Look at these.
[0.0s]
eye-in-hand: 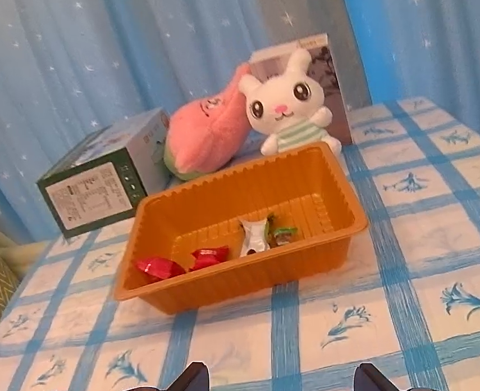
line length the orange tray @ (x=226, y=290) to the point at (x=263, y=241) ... 7.4 cm
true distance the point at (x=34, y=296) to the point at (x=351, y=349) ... 51.2 cm
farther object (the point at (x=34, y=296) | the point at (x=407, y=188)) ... The point at (x=34, y=296)
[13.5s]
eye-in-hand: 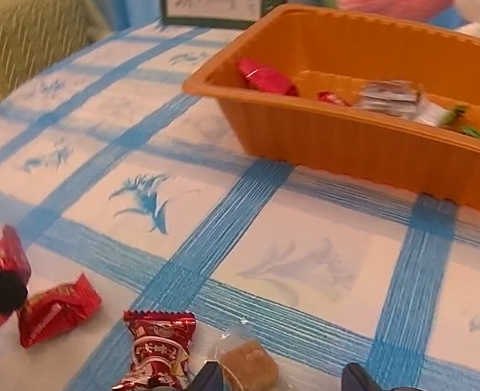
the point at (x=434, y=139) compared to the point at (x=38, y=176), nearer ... The point at (x=434, y=139)
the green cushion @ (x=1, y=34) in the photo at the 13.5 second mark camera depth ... 97.6 cm
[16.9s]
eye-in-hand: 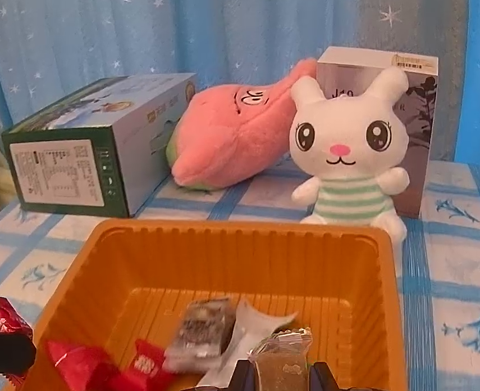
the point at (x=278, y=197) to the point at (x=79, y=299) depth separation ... 21.0 cm
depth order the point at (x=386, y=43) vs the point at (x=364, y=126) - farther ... The point at (x=386, y=43)
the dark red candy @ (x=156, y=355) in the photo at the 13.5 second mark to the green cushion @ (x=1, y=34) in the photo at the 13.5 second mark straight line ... 116.1 cm
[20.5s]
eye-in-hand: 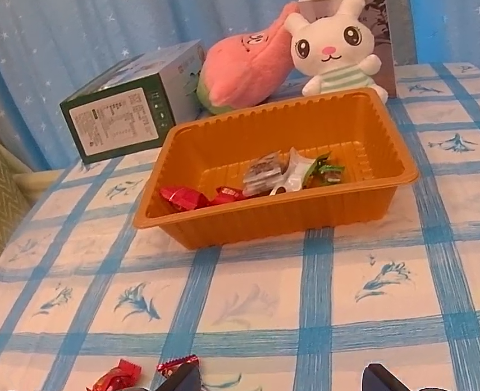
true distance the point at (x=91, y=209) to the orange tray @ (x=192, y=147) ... 17.5 cm
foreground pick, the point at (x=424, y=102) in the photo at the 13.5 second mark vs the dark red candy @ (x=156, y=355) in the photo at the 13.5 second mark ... The dark red candy @ (x=156, y=355) in the photo at the 13.5 second mark
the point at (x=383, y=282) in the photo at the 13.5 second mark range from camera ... 20.8 cm
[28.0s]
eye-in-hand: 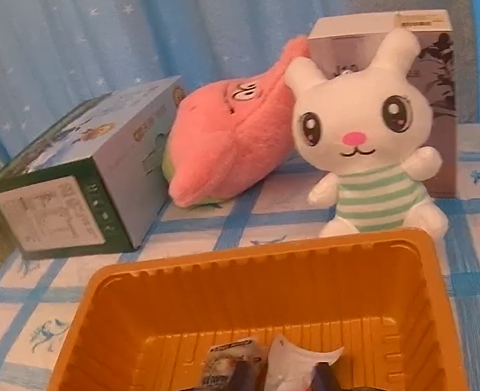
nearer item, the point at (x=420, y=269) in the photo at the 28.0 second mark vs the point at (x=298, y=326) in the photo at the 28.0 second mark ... The point at (x=420, y=269) in the photo at the 28.0 second mark
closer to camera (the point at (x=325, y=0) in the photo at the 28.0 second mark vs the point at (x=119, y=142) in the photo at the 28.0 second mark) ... The point at (x=119, y=142) in the photo at the 28.0 second mark
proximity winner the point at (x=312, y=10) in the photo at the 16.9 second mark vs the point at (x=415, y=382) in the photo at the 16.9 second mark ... The point at (x=415, y=382) in the photo at the 16.9 second mark
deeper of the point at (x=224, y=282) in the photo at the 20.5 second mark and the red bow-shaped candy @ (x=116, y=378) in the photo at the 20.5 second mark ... The point at (x=224, y=282) in the photo at the 20.5 second mark
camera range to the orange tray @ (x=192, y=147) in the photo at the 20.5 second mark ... 55.7 cm
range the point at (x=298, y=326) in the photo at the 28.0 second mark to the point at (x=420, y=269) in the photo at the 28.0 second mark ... 11.1 cm
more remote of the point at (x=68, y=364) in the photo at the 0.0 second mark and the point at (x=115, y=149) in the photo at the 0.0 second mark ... The point at (x=115, y=149) in the photo at the 0.0 second mark
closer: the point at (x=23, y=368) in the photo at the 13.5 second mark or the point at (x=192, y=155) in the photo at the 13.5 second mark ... The point at (x=23, y=368) in the photo at the 13.5 second mark
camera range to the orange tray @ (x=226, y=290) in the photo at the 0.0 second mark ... 43.9 cm
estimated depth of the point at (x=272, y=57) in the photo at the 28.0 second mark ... 68.1 cm
